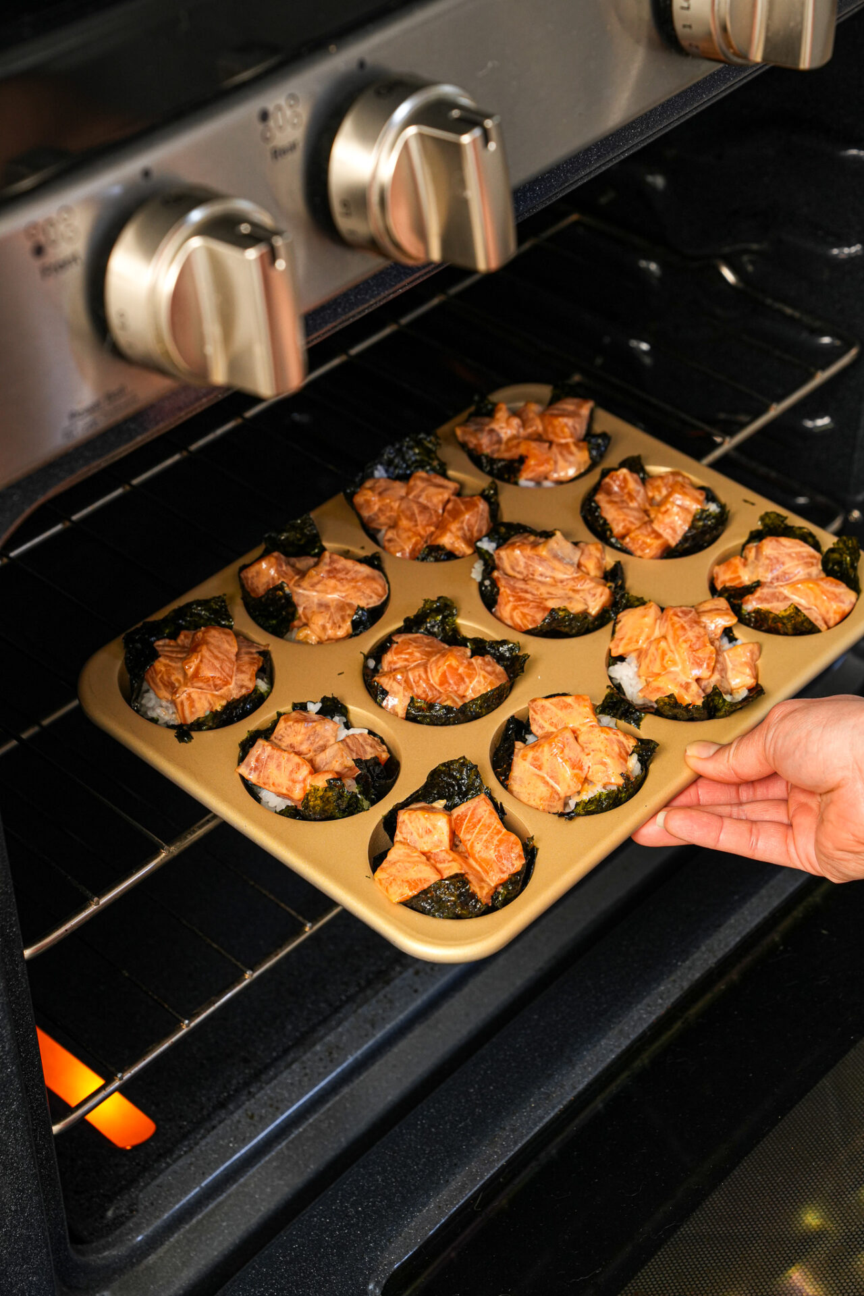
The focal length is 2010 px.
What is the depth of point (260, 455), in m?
1.092
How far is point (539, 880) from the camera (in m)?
0.825
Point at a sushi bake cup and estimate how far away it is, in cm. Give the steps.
Pixel: (452, 638)
Edge pixels: (369, 653), (520, 674)
Apparent span = √((520 - 369)² + (674 - 653)²) = 152 px
True span ≈ 6.9 cm
Distance = focal length × true span / apparent span = 2010 × 6.9 / 152 = 91.2 cm
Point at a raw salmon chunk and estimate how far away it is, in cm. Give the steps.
Pixel: (487, 840)
Edge pixels: (464, 801), (509, 875)
Apparent span = √((509 - 464)² + (875 - 801)²) = 87 px
True span ≈ 3.6 cm
Distance = focal length × true span / apparent span = 2010 × 3.6 / 87 = 83.2 cm
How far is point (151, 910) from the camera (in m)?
1.003
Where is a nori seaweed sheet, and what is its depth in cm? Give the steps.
Pixel: (557, 615)
Edge pixels: (476, 551), (611, 618)
Apparent span = √((611 - 476)² + (618 - 551)²) = 151 px
True span ≈ 7.0 cm
Distance = focal length × true span / apparent span = 2010 × 7.0 / 151 = 93.2 cm
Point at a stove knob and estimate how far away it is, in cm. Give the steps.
Pixel: (206, 293)
Edge pixels: (133, 215), (297, 387)
Apparent span = √((297 - 133)² + (387 - 215)²) = 238 px
True span ≈ 7.2 cm
Distance = focal length × true span / apparent span = 2010 × 7.2 / 238 = 60.8 cm
